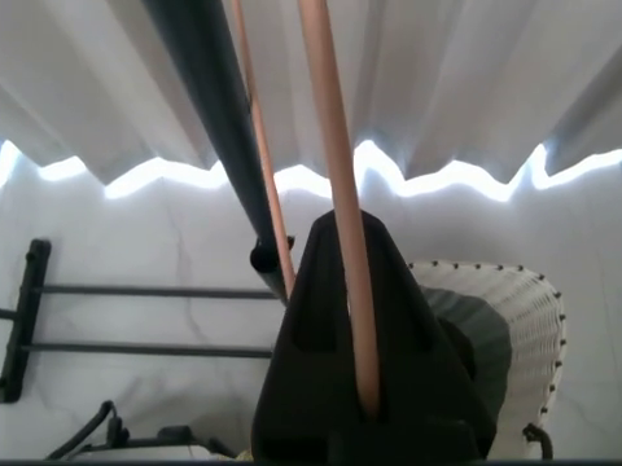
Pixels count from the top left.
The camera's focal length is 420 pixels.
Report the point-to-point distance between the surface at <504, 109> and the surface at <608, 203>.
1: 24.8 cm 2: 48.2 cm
2
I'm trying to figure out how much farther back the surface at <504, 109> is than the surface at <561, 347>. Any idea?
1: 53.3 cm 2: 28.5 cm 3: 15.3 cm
2
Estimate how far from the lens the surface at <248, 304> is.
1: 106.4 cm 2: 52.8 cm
1
